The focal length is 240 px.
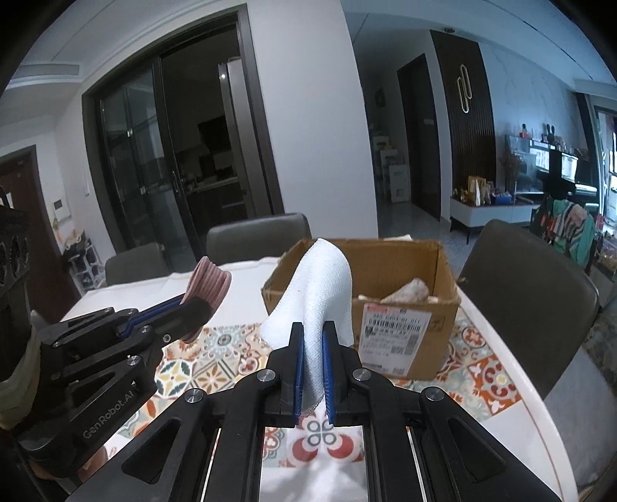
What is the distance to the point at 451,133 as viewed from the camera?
1.813 m

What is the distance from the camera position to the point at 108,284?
2.532 ft

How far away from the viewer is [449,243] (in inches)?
81.51

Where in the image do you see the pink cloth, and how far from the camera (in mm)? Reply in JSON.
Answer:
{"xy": [208, 282], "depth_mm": 138}

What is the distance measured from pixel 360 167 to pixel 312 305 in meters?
1.396

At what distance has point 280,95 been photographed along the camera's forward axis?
111.0cm

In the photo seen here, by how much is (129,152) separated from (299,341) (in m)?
2.044

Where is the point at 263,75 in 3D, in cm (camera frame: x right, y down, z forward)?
(-28.3, -110.9, 103.7)

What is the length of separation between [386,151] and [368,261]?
11.717 feet

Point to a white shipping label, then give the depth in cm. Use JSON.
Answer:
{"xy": [397, 332], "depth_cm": 24.5}

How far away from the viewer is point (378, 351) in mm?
272

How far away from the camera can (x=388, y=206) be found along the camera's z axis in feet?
10.882

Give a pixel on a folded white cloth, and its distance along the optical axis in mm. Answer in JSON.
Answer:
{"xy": [322, 286], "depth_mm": 124}

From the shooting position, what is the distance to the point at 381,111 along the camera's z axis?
3.325 m

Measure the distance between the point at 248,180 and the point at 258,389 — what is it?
167.5 centimetres

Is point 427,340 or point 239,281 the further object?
point 239,281

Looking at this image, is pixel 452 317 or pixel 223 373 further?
pixel 223 373

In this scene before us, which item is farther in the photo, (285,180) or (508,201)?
(508,201)

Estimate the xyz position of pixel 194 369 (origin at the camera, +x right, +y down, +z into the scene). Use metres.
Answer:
(-0.213, 0.187, 0.365)

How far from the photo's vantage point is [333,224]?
59.52 inches

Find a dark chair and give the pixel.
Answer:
(528, 286)

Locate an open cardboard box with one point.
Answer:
(405, 278)
